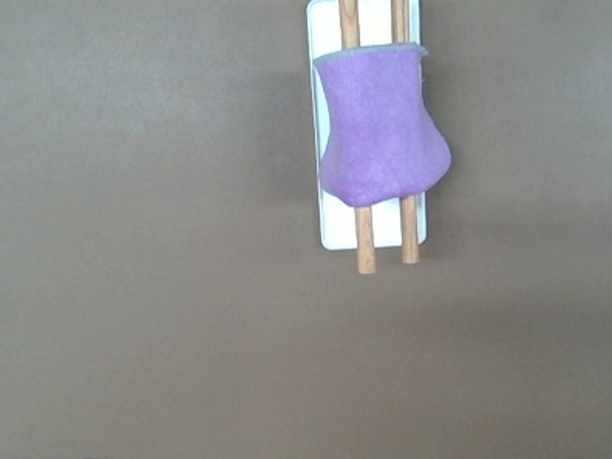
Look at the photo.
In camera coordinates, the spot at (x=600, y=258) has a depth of 60.4 centimeters.
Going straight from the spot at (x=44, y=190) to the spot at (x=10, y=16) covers 16.9 centimeters.
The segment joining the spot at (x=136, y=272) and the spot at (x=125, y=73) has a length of 20.0 centimeters.
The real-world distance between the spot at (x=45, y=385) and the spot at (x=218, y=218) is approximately 26.9 centimeters.
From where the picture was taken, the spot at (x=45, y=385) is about 65.3 centimeters away.
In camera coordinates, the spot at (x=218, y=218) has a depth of 61.9 centimeters.
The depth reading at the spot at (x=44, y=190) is 62.4 centimeters.
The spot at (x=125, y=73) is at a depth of 60.4 centimeters.
